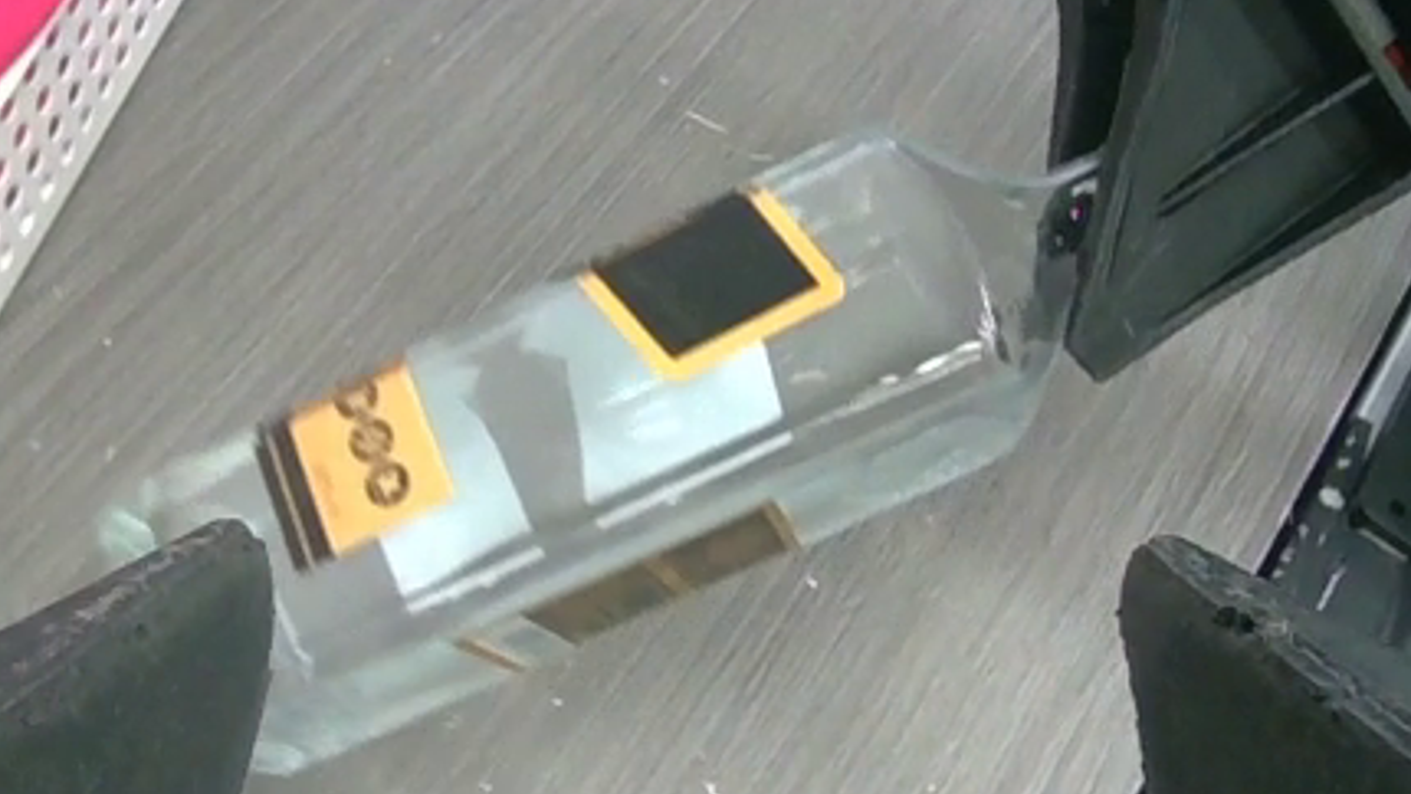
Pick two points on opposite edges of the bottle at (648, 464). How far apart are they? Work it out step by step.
Actual span: about 7.2 cm
Opposite edges: (558, 282), (706, 582)
Span in pixels = sqrt((706 - 558)^2 + (582 - 282)^2) = 335 px
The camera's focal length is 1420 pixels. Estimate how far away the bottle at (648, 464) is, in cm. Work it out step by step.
Depth = focal length * actual span / span in pixels = 1420 * 7.2 / 335 = 30.5 cm
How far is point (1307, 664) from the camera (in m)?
0.102
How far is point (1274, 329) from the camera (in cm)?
55.6
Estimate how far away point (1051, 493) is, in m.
0.515
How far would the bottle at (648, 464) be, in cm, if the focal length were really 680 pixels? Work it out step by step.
Depth = focal length * actual span / span in pixels = 680 * 7.2 / 335 = 14.6 cm
